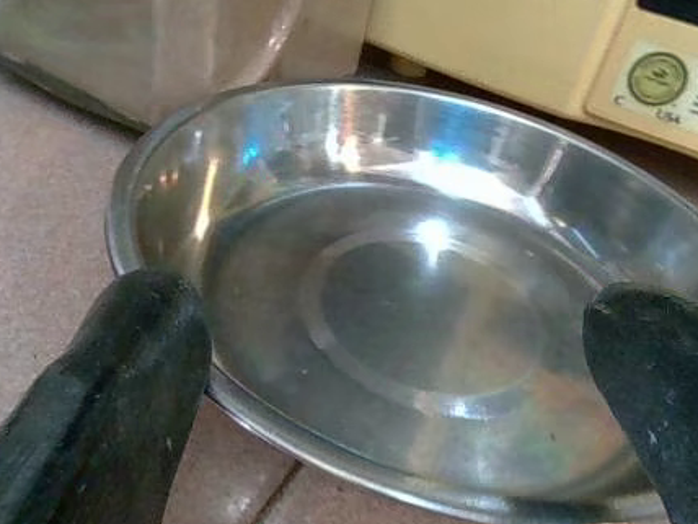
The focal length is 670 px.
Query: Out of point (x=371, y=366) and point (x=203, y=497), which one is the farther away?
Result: point (x=371, y=366)
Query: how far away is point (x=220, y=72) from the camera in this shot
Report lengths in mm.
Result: 204
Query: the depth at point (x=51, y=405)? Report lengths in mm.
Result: 65
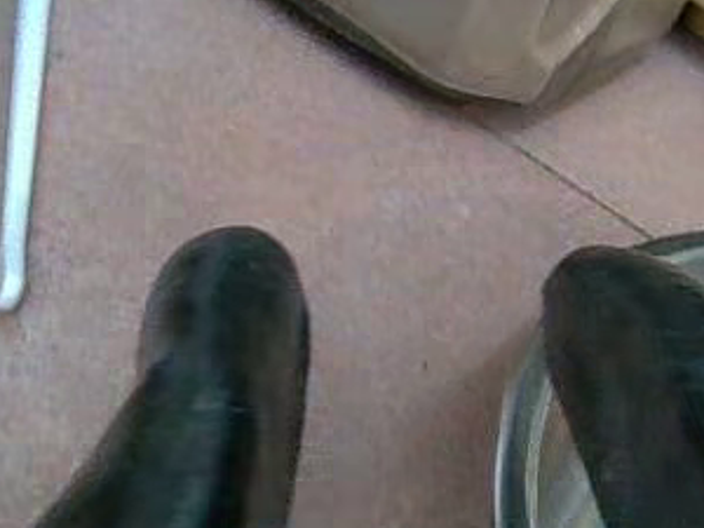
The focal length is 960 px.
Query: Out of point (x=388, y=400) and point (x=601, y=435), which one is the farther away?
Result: point (x=388, y=400)
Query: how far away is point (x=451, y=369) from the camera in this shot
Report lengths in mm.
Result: 172
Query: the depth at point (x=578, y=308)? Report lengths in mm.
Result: 102
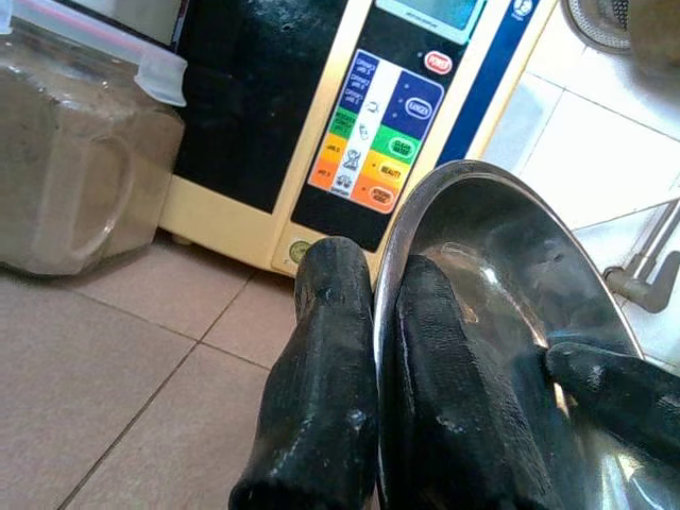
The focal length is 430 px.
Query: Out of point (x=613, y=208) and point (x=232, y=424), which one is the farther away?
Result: point (x=613, y=208)
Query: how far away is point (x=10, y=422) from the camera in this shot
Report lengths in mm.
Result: 161
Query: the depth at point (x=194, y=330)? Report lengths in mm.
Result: 262
